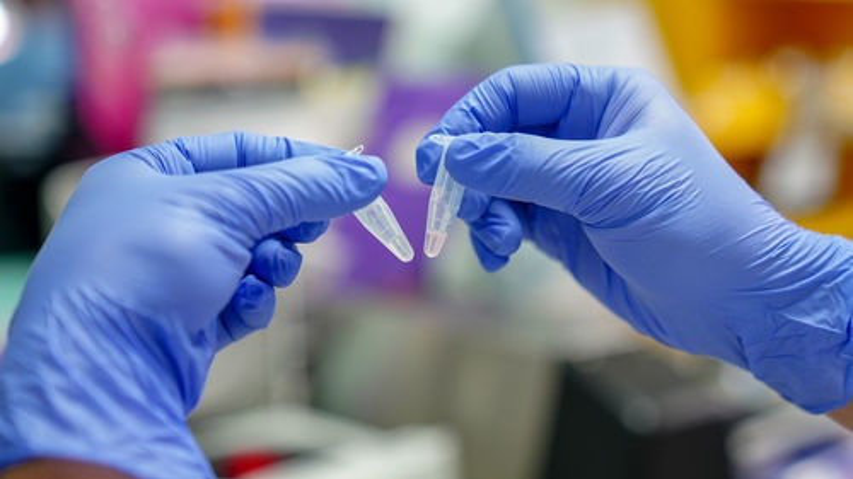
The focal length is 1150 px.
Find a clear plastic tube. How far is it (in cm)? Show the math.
Location: (441, 203)
Edge pixels: (435, 256), (447, 135)
Size in pixels = √((447 - 435)² + (256 - 135)²) = 122 px
Real size ≈ 3.9 cm
Distance = focal length · real size / size in pixels = 1150 · 3.9 / 122 = 36.8 cm
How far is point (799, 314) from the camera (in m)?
0.374
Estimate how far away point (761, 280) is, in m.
0.372
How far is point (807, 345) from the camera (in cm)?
37.4
